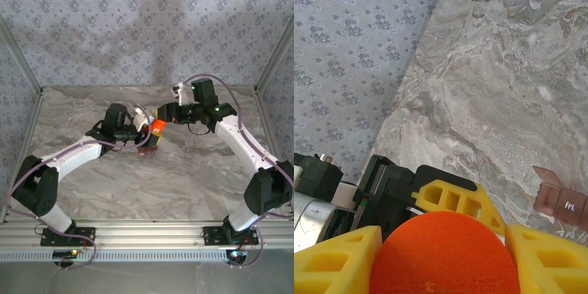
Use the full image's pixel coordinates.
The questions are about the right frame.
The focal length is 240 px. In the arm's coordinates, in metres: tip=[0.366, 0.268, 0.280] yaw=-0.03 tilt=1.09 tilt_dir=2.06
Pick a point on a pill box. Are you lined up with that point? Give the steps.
Pill box: at (577, 208)
Spot straight below the gripper: (442, 237)
Offset right in the image: about -0.009 m (as if seen from straight overhead; perspective puts the point's pixel right of the landing spot)
Offset up in the image: about 0.042 m
Image right, in the arm's axes = (cos(yaw), sin(yaw)) = (cos(-0.03), sin(-0.03)) = (1.000, -0.030)
Image up, in the arm's axes = (-sin(yaw), cos(yaw)) = (0.030, 1.000)
Move = offset right * image right + offset up * image up = -0.009 * (1.000, -0.030) + 0.042 * (0.030, 1.000) = (-0.008, 0.042) m
New position = tip + move = (0.366, 0.268) + (-0.008, 0.042) = (0.358, 0.310) m
Distance to move = sqrt((-0.008)^2 + 0.042^2) = 0.043 m
Lined up (within 0.02 m)? 0.043 >= 0.02, so no
